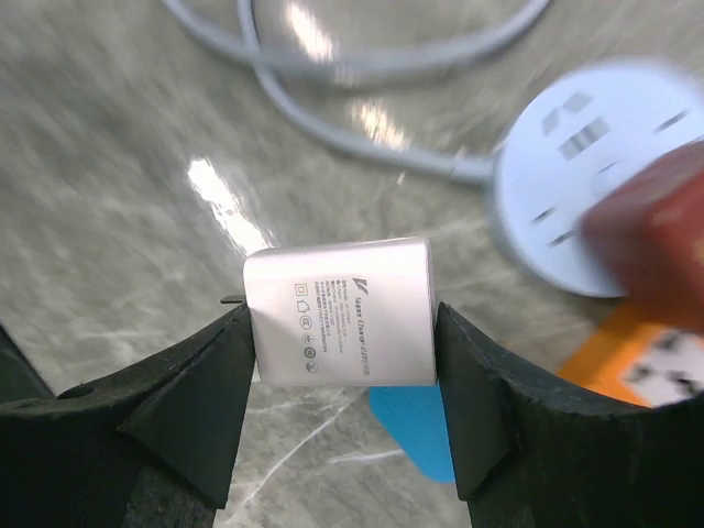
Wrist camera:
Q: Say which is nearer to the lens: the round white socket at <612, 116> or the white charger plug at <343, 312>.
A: The white charger plug is nearer the lens.
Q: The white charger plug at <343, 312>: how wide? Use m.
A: Around 0.057 m, I'd say.
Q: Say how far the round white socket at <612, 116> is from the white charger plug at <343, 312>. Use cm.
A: ~14.6 cm
